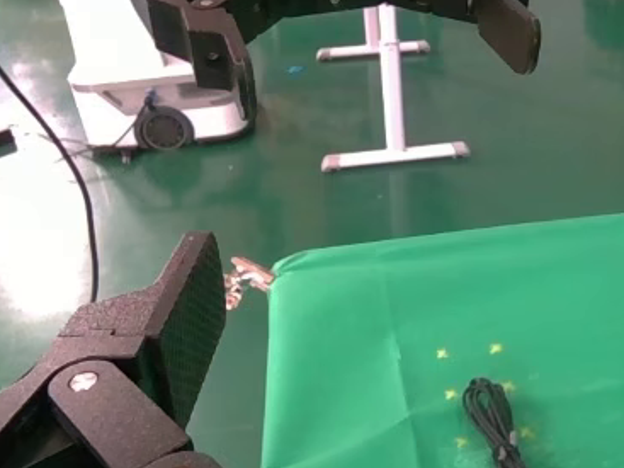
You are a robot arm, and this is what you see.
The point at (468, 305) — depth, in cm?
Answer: 84.7 cm
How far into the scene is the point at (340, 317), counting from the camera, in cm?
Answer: 85.7 cm
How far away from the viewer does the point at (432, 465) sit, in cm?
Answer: 67.9 cm
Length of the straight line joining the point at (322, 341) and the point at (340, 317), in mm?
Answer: 42 mm
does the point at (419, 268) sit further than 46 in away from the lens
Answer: no
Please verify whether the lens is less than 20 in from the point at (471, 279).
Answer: no
